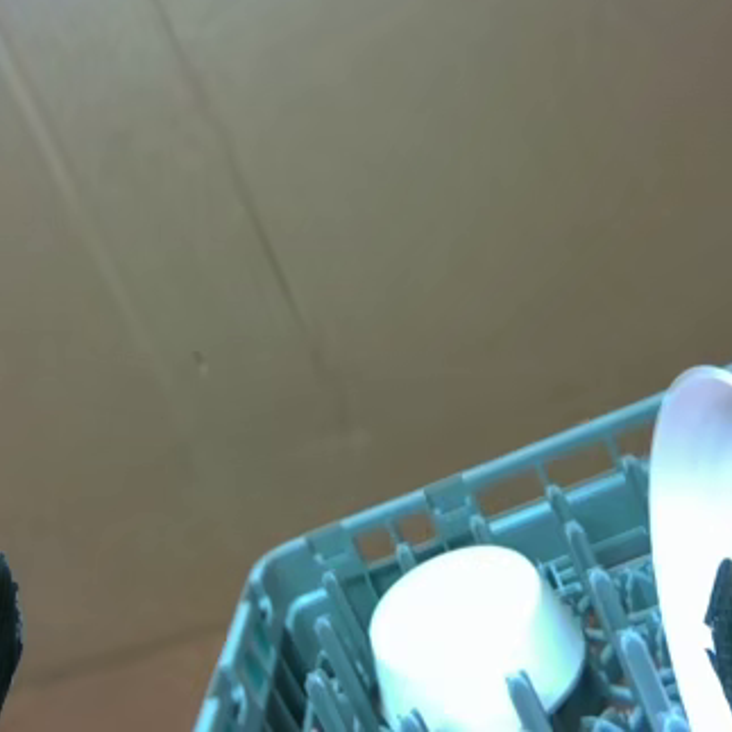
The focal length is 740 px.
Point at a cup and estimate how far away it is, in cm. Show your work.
Pixel: (474, 626)
Endpoints: (370, 639), (583, 639)
Apparent size = 583 − 370 = 213 px
True size ≈ 11.2 cm
Depth = focal length × true size / apparent size = 740 × 11.2 / 213 = 38.9 cm
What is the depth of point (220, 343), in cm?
63.6
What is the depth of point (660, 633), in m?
0.375
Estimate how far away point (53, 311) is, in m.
0.650
